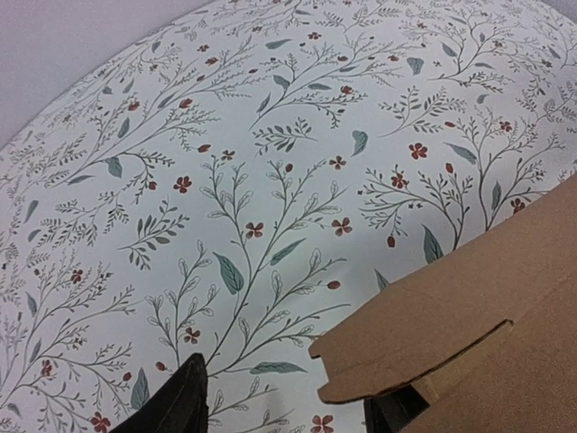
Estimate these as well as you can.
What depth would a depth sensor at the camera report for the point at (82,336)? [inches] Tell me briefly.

The point at (82,336) appears at a camera distance of 7.8 inches.

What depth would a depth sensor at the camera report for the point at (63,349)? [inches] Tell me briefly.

The point at (63,349) appears at a camera distance of 7.7 inches.

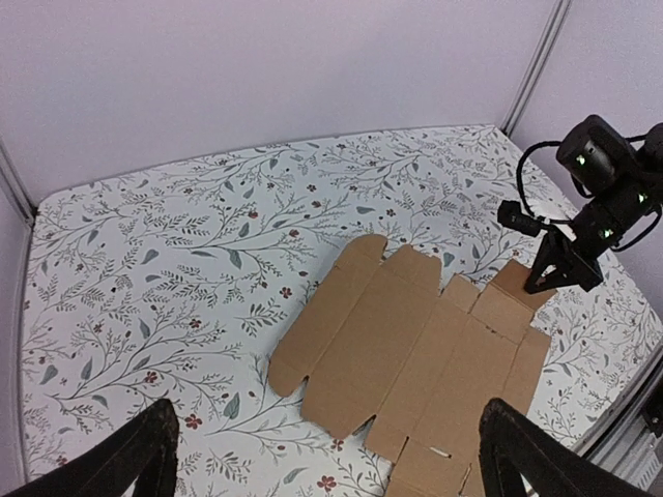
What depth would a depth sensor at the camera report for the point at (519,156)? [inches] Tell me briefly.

The point at (519,156) appears at a camera distance of 31.4 inches.

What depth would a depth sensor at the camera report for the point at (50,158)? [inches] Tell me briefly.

The point at (50,158) appears at a camera distance of 18.7 inches.

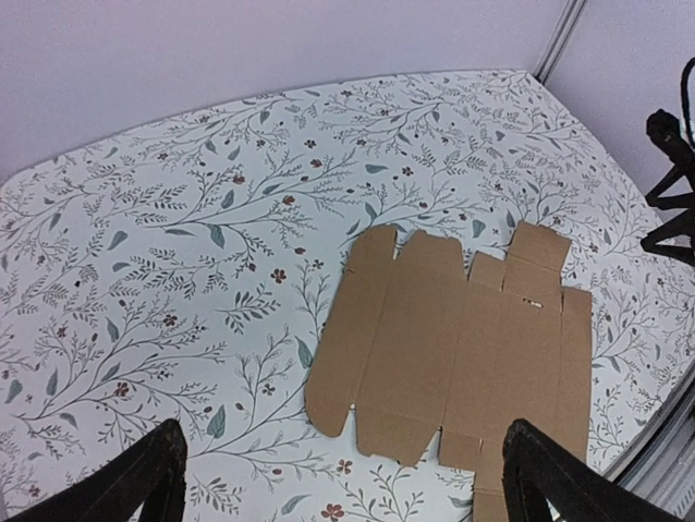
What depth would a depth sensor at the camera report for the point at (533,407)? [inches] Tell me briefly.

The point at (533,407) appears at a camera distance of 14.0 inches.

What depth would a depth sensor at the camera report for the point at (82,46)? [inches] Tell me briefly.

The point at (82,46) appears at a camera distance of 13.5 inches.

